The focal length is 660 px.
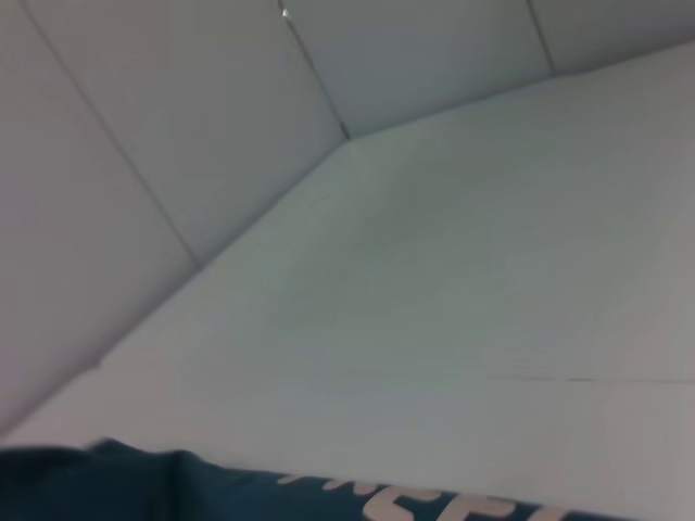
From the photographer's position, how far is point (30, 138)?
31.01 inches

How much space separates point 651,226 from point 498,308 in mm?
126

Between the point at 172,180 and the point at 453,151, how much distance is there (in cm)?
39.4

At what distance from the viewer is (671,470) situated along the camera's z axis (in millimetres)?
303

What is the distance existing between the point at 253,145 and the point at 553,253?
0.636 meters

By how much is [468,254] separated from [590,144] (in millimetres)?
192

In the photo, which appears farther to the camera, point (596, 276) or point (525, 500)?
point (596, 276)

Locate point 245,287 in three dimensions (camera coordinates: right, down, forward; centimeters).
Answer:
(-12.9, 2.8, 79.0)

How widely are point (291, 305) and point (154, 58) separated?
0.461m

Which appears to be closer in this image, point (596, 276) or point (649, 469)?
point (649, 469)

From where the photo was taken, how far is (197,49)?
0.973 m

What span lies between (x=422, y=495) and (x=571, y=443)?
0.083 meters

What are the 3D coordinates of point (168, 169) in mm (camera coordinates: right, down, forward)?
(-260, -132, 929)

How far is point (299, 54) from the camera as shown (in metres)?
1.111

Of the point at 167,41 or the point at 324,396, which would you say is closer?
the point at 324,396

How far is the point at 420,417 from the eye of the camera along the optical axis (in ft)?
1.379

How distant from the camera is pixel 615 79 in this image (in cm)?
79.0

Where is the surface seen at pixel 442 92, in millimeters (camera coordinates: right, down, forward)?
(137, -265, 1020)

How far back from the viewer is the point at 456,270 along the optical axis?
569mm

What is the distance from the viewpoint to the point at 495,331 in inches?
18.26

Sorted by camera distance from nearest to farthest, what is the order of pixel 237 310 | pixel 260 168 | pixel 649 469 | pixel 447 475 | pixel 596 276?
pixel 649 469, pixel 447 475, pixel 596 276, pixel 237 310, pixel 260 168

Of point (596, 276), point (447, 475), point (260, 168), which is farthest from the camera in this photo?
point (260, 168)

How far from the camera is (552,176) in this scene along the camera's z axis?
0.643 metres
